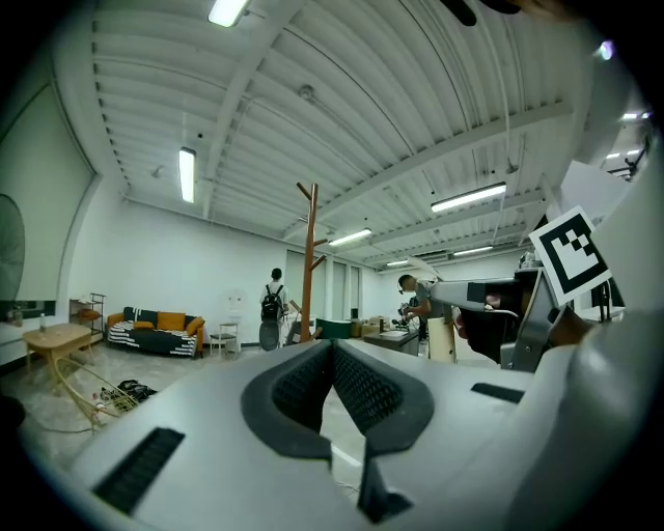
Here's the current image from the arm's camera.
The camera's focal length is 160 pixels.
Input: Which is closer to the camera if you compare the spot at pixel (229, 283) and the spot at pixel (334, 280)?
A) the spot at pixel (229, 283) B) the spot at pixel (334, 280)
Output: A
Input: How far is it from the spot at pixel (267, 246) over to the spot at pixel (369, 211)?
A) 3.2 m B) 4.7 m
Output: A
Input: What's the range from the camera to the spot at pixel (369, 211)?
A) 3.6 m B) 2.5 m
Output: A
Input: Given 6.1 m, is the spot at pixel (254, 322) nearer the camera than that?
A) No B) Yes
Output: B
